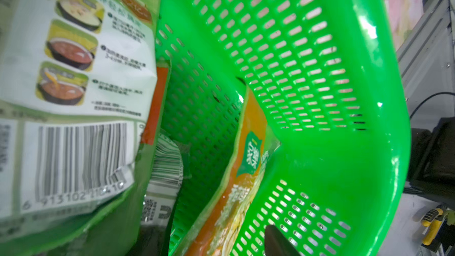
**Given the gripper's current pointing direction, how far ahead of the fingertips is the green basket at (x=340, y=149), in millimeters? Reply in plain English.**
Moving straight along its axis, the tool tip reaches the level of the green basket at (x=340, y=149) after 64 millimeters.

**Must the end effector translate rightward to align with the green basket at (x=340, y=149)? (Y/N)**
Y

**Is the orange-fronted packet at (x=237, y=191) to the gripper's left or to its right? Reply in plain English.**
From the hand's current position, the orange-fronted packet at (x=237, y=191) is to the right.

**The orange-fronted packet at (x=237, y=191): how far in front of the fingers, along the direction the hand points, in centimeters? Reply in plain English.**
Ignoring sideways offset, the orange-fronted packet at (x=237, y=191) is ahead of the fingertips along the approach axis by 0.7 centimeters.

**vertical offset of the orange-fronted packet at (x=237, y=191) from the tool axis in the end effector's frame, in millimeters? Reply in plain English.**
In the gripper's own frame, the vertical correction needed to align with the orange-fronted packet at (x=237, y=191) is 23 millimeters up.

